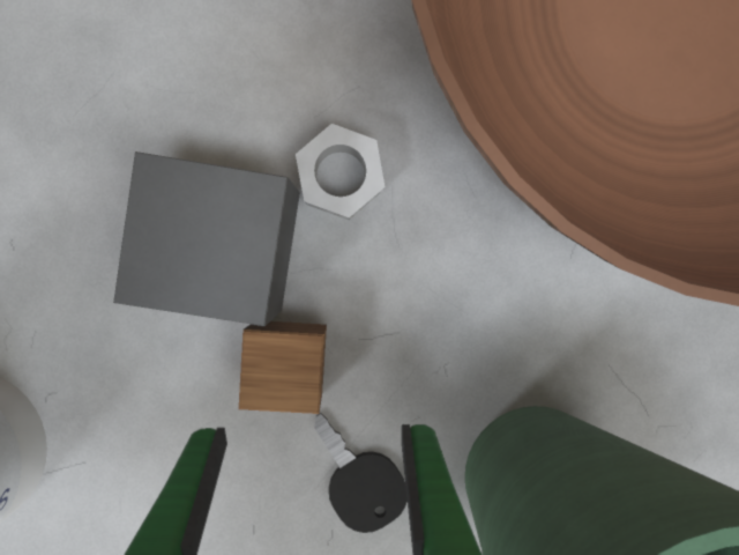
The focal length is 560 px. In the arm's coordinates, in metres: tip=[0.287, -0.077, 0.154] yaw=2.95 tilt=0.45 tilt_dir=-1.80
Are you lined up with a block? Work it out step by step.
Block: pixel (282, 367)
Going straight down, the gripper lands at: (325, 371)
Offset right in the picture ≈ -0.012 m
Offset up in the picture ≈ 0.007 m
Picture right, in the arm's axes = (cos(yaw), sin(yaw)) = (cos(2.95), sin(2.95)) = (-0.982, 0.190)
Picture up, in the arm's axes = (-sin(yaw), cos(yaw)) = (-0.190, -0.982)
Move = offset right × picture right + offset up × picture up = -0.012 × (-0.982, 0.190) + 0.007 × (-0.190, -0.982) = (0.010, -0.009) m
Target = tip + move = (0.287, -0.077) + (0.010, -0.009) = (0.297, -0.086) m
Distance to move = √(0.010² + (-0.009)²) = 0.013 m
Lined up (within 0.02 m)? 0.013 < 0.02, so yes
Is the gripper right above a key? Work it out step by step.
Key: pixel (361, 483)
Going straight down, the gripper lands at: (325, 371)
Offset right in the picture ≈ 0.013 m
Offset up in the picture ≈ -0.038 m
Picture right, in the arm's axes = (cos(yaw), sin(yaw)) = (cos(2.95), sin(2.95)) = (-0.982, 0.190)
Picture up, in the arm's axes = (-sin(yaw), cos(yaw)) = (-0.190, -0.982)
Move = offset right × picture right + offset up × picture up = 0.013 × (-0.982, 0.190) + (-0.038) × (-0.190, -0.982) = (-0.006, 0.040) m
Target = tip + move = (0.287, -0.077) + (-0.006, 0.040) = (0.281, -0.037) m
Distance to move = √((-0.006)² + 0.040²) = 0.040 m
Lined up (within 0.02 m)? 0.040 ≥ 0.02, so no
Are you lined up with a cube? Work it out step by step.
Cube: pixel (206, 239)
Going straight down, the gripper lands at: (325, 371)
Offset right in the picture ≈ -0.029 m
Offset up in the picture ≈ 0.044 m
Picture right, in the arm's axes = (cos(yaw), sin(yaw)) = (cos(2.95), sin(2.95)) = (-0.982, 0.190)
Picture up, in the arm's axes = (-sin(yaw), cos(yaw)) = (-0.190, -0.982)
Move = offset right × picture right + offset up × picture up = -0.029 × (-0.982, 0.190) + 0.044 × (-0.190, -0.982) = (0.020, -0.049) m
Target = tip + move = (0.287, -0.077) + (0.020, -0.049) = (0.307, -0.126) m
Distance to move = √(0.020² + (-0.049)²) = 0.053 m
Lined up (within 0.02 m)? 0.053 ≥ 0.02, so no
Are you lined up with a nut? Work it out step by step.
Nut: pixel (333, 146)
Going straight down, the gripper lands at: (325, 371)
Offset right in the picture ≈ 0.004 m
Offset up in the picture ≈ 0.073 m
Picture right, in the arm's axes = (cos(yaw), sin(yaw)) = (cos(2.95), sin(2.95)) = (-0.982, 0.190)
Picture up, in the arm's axes = (-sin(yaw), cos(yaw)) = (-0.190, -0.982)
Move = offset right × picture right + offset up × picture up = 0.004 × (-0.982, 0.190) + 0.073 × (-0.190, -0.982) = (-0.018, -0.071) m
Target = tip + move = (0.287, -0.077) + (-0.018, -0.071) = (0.269, -0.148) m
Distance to move = √((-0.018)² + (-0.071)²) = 0.073 m
Lined up (within 0.02 m)? 0.073 ≥ 0.02, so no
